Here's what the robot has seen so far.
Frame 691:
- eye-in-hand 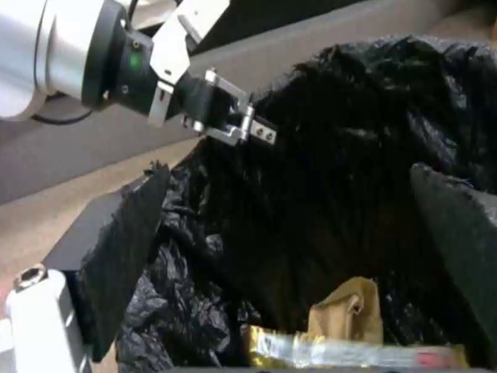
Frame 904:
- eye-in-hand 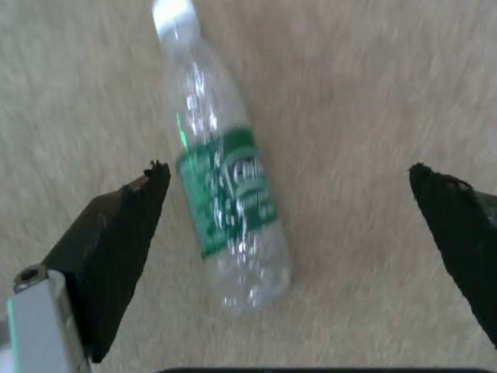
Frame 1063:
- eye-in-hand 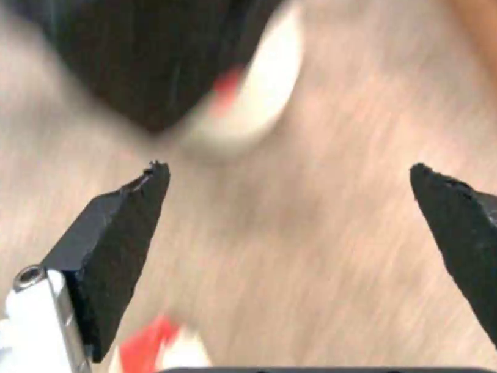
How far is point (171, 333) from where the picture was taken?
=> About 38.4 cm.
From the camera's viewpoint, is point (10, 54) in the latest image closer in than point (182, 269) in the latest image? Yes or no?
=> No.
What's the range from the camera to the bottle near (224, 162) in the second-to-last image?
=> About 20.5 cm.
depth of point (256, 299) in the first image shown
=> About 34.1 cm.
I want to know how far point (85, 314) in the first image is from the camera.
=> About 7.7 cm.
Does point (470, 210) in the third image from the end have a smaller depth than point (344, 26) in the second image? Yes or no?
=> Yes.
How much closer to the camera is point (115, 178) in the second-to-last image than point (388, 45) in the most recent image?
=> 36.9 cm.
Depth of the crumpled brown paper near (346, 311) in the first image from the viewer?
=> About 35.2 cm.
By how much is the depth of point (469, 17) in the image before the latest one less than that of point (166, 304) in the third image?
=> 18.6 cm.
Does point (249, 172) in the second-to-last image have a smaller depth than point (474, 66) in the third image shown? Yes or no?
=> Yes.
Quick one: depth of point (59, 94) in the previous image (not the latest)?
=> About 26.1 cm.
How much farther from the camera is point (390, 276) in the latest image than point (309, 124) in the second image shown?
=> 20.0 cm.
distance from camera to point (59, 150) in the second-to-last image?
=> About 26.1 cm.
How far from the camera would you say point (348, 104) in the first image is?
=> About 27.9 cm.
